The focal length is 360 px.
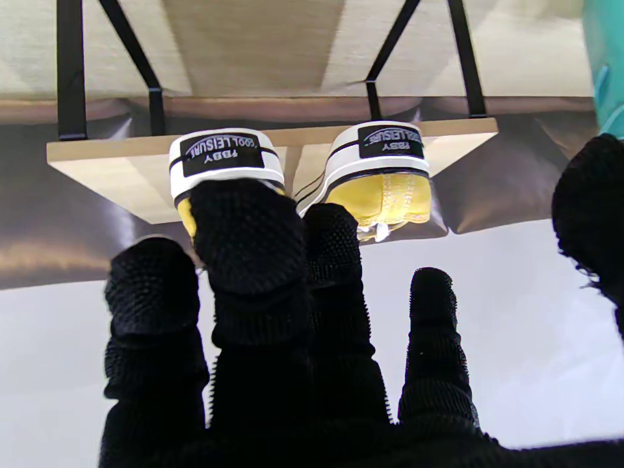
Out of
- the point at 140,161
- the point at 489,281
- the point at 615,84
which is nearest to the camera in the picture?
the point at 140,161

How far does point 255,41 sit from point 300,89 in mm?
102

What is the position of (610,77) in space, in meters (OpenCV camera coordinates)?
(0.275, -0.144, 0.318)

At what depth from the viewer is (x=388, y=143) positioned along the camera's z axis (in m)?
0.210

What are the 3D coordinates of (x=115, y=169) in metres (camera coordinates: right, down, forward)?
(-0.127, -0.042, 0.230)

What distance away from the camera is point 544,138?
55.8 cm

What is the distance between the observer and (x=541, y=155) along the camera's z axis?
0.547 meters

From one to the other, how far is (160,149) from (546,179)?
551 millimetres

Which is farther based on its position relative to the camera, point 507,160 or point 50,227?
point 507,160

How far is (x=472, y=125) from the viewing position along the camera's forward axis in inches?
10.12

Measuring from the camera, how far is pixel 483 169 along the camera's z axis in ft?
1.715

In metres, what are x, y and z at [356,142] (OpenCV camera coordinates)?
(0.027, -0.055, 0.214)

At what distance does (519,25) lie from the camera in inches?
15.08

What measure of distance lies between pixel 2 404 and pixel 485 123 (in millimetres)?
490

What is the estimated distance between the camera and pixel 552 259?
0.501 m

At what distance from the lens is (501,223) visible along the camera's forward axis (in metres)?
0.502

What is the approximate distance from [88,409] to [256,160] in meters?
0.326

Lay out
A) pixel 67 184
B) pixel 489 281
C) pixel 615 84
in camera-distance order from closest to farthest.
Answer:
pixel 615 84 → pixel 67 184 → pixel 489 281

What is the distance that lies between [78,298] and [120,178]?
193mm

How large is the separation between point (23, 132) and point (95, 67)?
0.122m

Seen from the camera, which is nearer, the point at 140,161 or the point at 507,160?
the point at 140,161

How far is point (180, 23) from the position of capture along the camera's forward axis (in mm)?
322

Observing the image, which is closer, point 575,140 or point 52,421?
point 52,421
